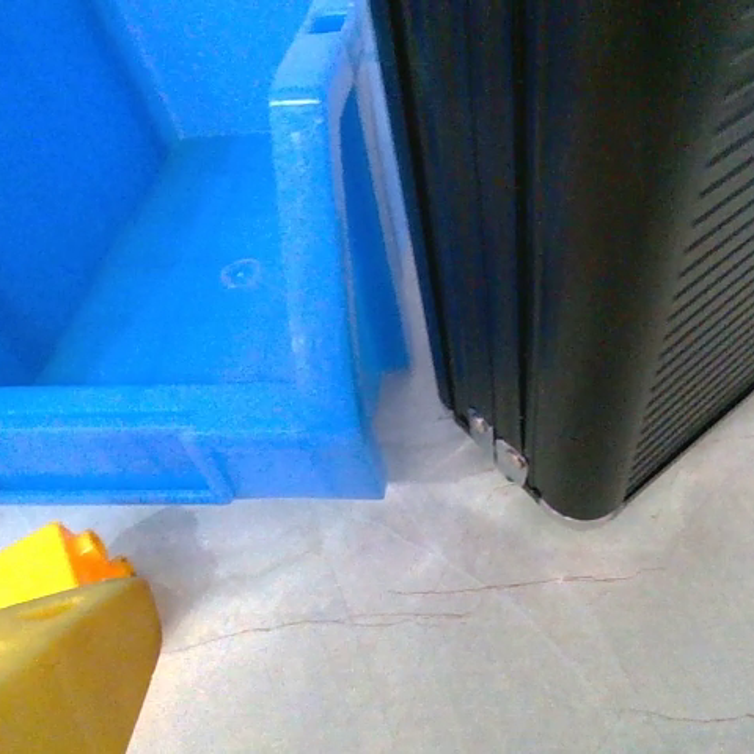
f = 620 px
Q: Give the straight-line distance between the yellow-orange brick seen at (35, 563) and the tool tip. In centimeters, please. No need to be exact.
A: About 12 centimeters from the yellow-orange brick seen at (35, 563).
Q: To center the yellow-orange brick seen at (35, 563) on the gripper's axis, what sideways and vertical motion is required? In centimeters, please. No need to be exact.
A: The in-plane displacement from the gripper axis to the yellow-orange brick seen at (35, 563) amounts to 10 centimeters left and 3 centimeters down.
